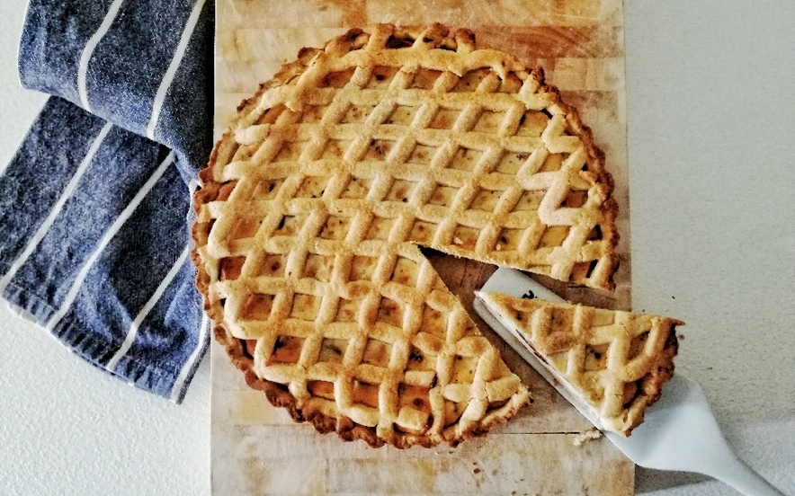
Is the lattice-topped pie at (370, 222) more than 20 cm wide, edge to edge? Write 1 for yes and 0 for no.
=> 1
